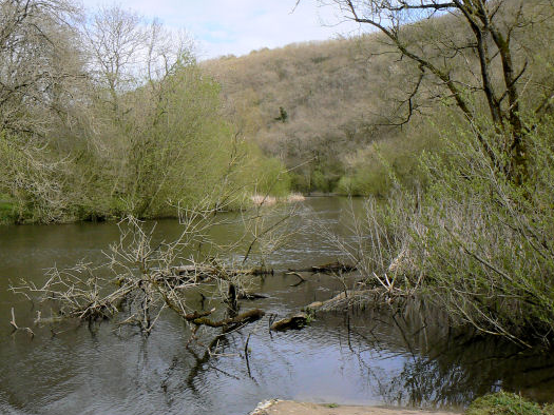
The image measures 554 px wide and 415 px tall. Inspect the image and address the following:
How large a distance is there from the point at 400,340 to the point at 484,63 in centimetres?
527

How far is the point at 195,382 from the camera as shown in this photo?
7.59m

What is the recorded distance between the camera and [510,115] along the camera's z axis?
437 inches

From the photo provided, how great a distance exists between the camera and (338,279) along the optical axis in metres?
13.7

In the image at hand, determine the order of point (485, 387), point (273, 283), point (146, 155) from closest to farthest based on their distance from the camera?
point (485, 387), point (273, 283), point (146, 155)

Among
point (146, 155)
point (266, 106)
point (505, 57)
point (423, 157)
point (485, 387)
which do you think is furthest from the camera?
point (266, 106)

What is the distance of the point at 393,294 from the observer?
37.0 ft

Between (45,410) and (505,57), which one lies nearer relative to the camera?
(45,410)

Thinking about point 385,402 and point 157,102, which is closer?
point 385,402

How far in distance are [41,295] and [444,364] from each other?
7770 mm

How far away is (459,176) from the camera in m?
8.18

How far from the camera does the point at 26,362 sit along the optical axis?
808cm

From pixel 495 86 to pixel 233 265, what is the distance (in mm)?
11025

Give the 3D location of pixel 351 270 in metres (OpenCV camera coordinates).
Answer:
(1.75, 1.47, 14.38)

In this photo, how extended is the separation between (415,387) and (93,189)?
843 inches

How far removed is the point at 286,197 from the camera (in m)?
31.6

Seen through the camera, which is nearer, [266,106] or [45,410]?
[45,410]

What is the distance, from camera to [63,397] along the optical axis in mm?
6924

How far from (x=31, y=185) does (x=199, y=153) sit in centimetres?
759

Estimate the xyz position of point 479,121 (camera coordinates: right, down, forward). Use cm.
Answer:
(266, -114, 803)

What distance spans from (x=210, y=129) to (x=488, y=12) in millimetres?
18068

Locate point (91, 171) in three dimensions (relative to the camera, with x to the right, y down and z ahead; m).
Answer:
(-8.34, -1.63, 26.25)

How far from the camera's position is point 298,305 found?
11.3 meters
